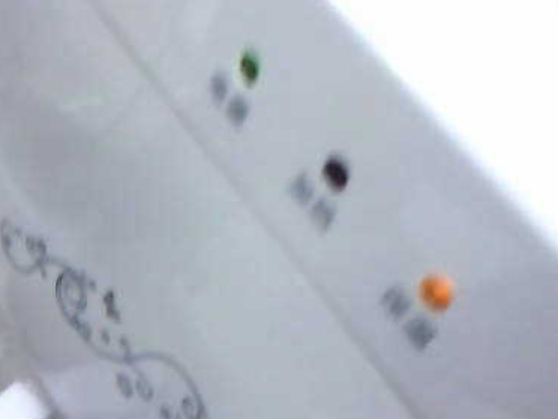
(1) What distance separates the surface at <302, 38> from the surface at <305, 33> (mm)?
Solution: 1 millimeter
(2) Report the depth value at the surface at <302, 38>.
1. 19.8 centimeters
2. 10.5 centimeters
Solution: 2
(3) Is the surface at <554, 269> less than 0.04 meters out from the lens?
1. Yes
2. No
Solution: 2
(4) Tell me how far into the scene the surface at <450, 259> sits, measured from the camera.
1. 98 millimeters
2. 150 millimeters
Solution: 1
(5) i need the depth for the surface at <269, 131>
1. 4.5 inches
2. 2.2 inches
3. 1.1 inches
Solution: 1
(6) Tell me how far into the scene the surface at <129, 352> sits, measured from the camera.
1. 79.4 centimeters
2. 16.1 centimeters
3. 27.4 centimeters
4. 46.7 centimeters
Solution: 2
